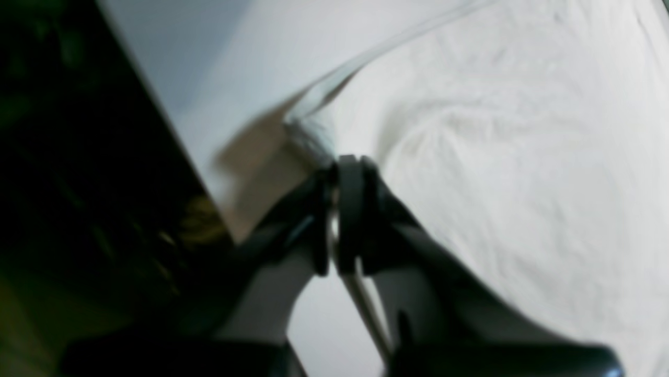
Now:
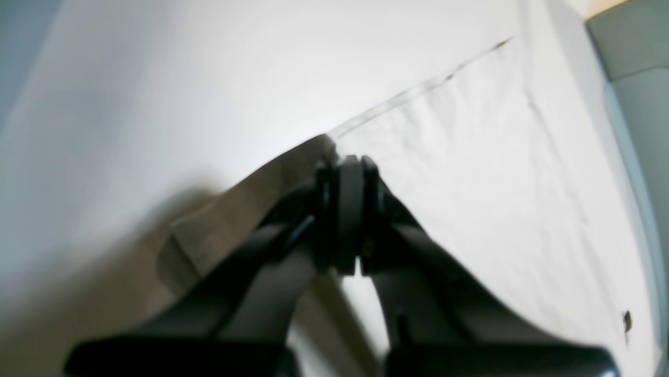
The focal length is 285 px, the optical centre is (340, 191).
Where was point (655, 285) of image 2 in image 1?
out of view
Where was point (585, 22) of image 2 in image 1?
out of view
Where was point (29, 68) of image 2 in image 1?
out of view
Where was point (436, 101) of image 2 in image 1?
out of view
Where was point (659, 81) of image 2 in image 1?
out of view
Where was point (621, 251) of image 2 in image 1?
out of view
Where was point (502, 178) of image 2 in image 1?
[628, 78]
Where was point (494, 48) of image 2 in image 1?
out of view
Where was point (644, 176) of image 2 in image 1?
out of view
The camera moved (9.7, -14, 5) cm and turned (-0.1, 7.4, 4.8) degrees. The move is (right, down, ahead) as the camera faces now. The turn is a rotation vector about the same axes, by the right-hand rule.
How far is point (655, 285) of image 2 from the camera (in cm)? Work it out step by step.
Match in image 1: out of view, so can't triangulate
Estimated depth ~ 46.4 cm
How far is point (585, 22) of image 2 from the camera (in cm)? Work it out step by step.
Match in image 1: out of view, so can't triangulate
Estimated depth ~ 48.8 cm
